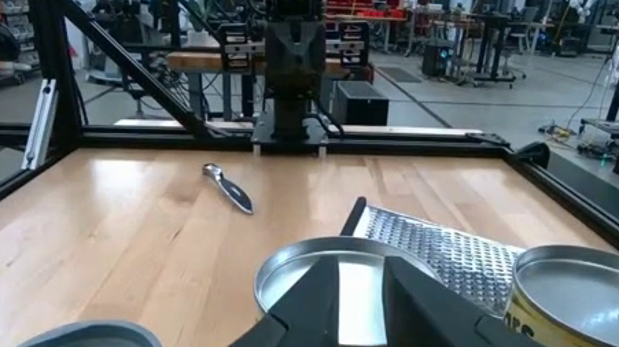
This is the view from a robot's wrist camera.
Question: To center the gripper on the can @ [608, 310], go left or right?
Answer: Looks like right.

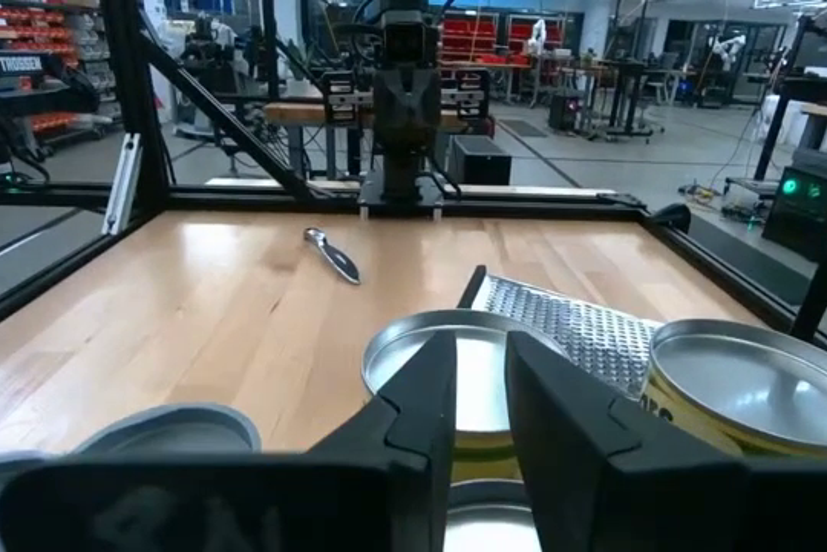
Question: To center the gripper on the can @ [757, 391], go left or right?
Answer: Looks like right.

